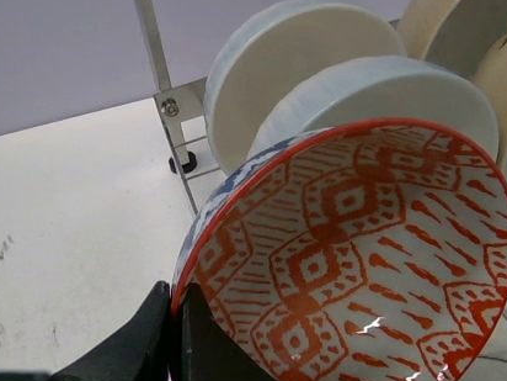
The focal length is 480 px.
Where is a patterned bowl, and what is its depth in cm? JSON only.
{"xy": [352, 257], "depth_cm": 18.3}
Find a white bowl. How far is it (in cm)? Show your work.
Location: (363, 88)
Edge pixels: (277, 105), (490, 106)
Apparent size = sqrt((490 - 277)^2 + (106 - 105)^2) = 213 px
Physical size: about 9.1 cm
Depth = focal length * physical size / apparent size = 480 * 9.1 / 213 = 20.5 cm
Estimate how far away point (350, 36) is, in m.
0.251
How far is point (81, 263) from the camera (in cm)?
35.5
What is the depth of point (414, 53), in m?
0.267
